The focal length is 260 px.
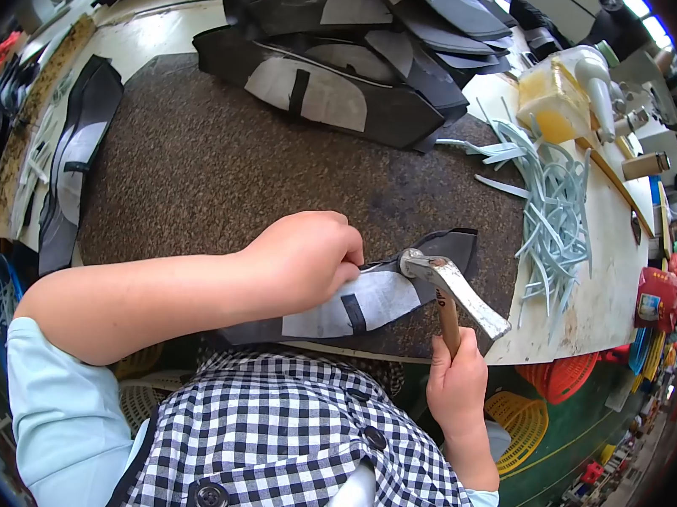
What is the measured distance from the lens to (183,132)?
0.826 feet

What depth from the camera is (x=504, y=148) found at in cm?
30.2

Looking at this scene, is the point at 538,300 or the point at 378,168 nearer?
the point at 378,168

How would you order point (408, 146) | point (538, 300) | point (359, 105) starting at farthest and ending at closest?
point (538, 300)
point (408, 146)
point (359, 105)

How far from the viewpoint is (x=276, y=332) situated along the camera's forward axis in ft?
0.867

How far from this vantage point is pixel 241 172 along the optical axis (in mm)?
262

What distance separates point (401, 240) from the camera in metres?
0.288

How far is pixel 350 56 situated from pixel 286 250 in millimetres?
225

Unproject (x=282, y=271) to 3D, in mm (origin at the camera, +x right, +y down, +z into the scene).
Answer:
(-36, 12, 164)

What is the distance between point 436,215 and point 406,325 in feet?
0.445

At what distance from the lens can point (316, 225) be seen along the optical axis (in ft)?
0.600

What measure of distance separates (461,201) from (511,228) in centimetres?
10.0

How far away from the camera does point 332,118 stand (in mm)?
259

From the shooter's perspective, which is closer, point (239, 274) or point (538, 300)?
point (239, 274)

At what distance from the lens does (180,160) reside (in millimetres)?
251

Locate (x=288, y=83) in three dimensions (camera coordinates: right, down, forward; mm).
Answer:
(-51, -177, 225)

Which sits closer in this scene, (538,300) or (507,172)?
(507,172)

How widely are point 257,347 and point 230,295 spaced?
174 mm

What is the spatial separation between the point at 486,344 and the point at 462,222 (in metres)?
0.176

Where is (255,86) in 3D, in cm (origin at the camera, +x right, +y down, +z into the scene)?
(-9.7, -19.8, 24.9)

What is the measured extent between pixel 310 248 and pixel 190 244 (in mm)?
167

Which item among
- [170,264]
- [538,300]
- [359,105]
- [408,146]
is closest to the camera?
[170,264]

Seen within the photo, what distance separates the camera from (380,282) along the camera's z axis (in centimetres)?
26.7
